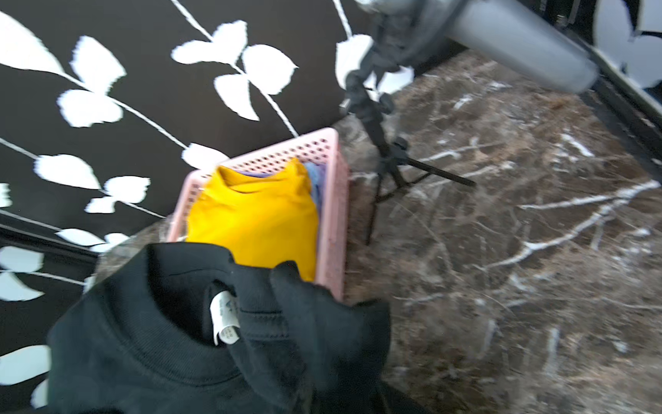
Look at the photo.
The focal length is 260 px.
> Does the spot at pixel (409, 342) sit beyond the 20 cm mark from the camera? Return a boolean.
true
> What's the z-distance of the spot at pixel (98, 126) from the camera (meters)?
Its depth is about 0.475 m.
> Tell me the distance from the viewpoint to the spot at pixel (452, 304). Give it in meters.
Depth: 0.298 m.
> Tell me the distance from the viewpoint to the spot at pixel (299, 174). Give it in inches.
Estimated at 15.3 in.
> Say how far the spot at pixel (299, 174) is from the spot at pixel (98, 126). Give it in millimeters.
They're about 390 mm apart.
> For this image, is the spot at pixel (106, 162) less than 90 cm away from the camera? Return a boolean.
true
